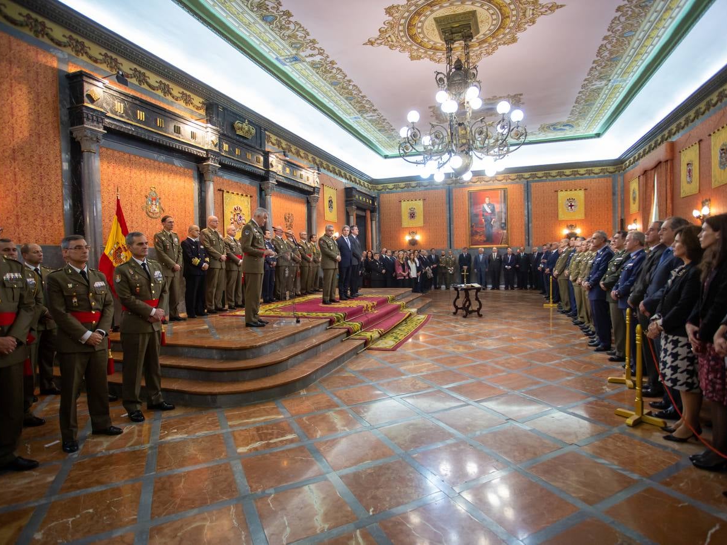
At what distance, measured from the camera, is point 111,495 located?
228cm

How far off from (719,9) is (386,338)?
7187 millimetres

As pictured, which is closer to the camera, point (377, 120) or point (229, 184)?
point (229, 184)

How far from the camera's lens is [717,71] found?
749 cm

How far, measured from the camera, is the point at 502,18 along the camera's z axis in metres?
6.53

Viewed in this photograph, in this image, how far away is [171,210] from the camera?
6989 millimetres

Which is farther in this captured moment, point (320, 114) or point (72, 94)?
point (320, 114)

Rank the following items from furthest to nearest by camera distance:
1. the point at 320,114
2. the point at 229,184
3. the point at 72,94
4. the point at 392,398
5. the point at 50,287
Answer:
the point at 320,114 → the point at 229,184 → the point at 72,94 → the point at 392,398 → the point at 50,287

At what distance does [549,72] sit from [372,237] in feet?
29.7

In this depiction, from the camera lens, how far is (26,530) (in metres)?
2.00

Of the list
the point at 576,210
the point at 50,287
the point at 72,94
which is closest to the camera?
the point at 50,287

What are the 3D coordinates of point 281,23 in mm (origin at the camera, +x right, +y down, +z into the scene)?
(-1324, -4043, 6551)

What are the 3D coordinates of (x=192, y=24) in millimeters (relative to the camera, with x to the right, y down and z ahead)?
(-2618, -3821, 6256)

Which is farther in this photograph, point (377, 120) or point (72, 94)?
point (377, 120)

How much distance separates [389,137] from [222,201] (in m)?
7.14

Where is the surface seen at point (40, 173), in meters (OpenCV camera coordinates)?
(-3.97, -1.22, 5.05)

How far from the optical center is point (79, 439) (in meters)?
3.05

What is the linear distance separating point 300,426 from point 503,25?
23.2ft

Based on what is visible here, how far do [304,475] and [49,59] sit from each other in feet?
19.6

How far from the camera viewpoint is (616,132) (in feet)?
41.5

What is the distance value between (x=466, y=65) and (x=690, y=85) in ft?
17.3

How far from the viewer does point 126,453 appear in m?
2.80

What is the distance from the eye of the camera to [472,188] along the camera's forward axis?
15884 millimetres
